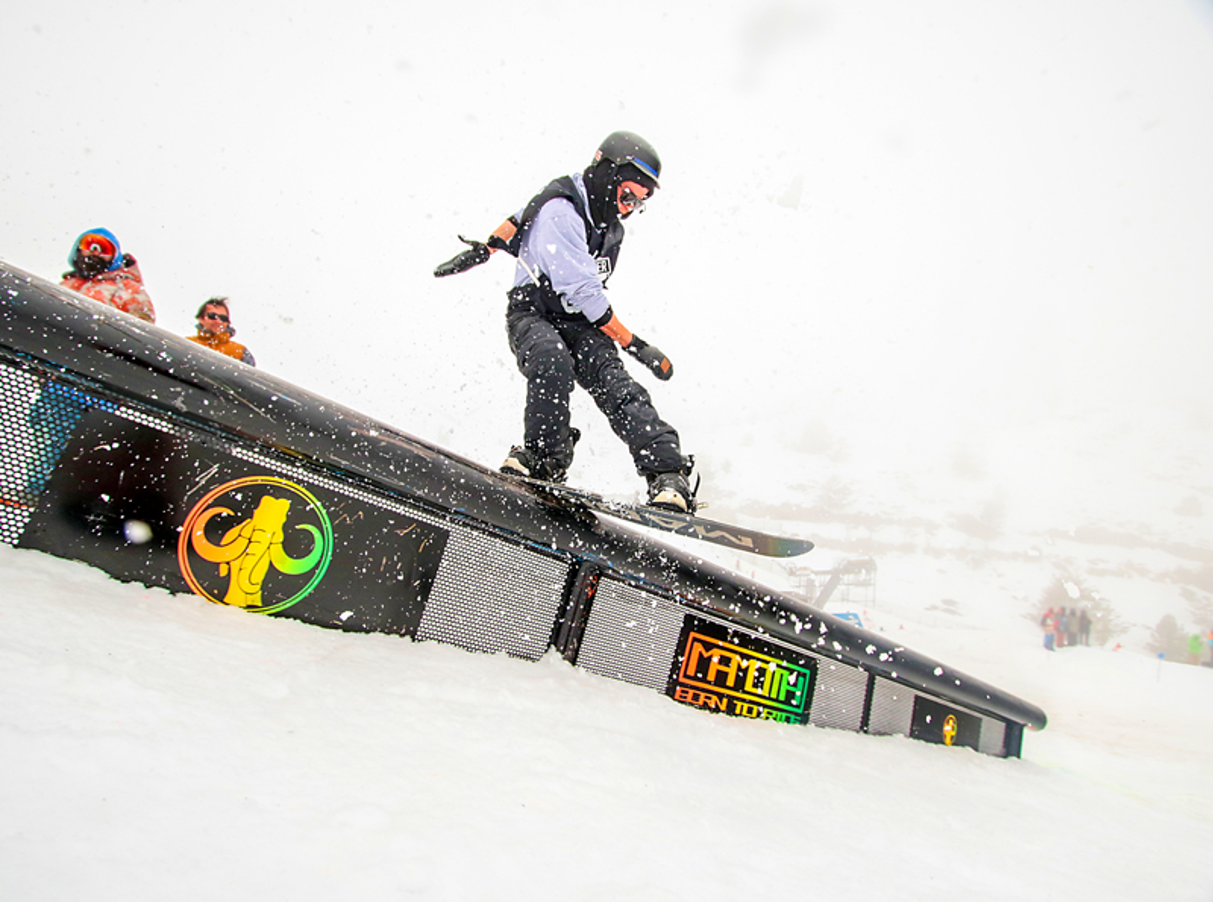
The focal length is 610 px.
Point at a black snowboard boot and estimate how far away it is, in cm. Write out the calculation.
Location: (537, 463)
Edges: (502, 469), (575, 444)
Apparent size = √((575 − 502)² + (469 − 444)²) = 77 px
True size ≈ 30.0 cm
Distance from the camera = focal length × true size ÷ apparent size = 610 × 30.0 ÷ 77 = 237.7 cm
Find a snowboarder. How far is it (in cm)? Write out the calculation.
Location: (582, 320)
Edges: (564, 178), (649, 502)
Apparent size = √((649 − 564)² + (502 − 178)²) = 335 px
True size ≈ 134.2 cm
Distance from the camera = focal length × true size ÷ apparent size = 610 × 134.2 ÷ 335 = 244.4 cm
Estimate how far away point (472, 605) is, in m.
2.07
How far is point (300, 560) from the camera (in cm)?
183.6
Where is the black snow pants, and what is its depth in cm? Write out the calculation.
Location: (590, 370)
Edges: (507, 313), (672, 472)
Apparent size = √((672 − 507)² + (472 − 313)²) = 229 px
True size ≈ 91.5 cm
Distance from the camera = focal length × true size ÷ apparent size = 610 × 91.5 ÷ 229 = 243.7 cm
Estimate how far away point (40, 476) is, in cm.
161.4
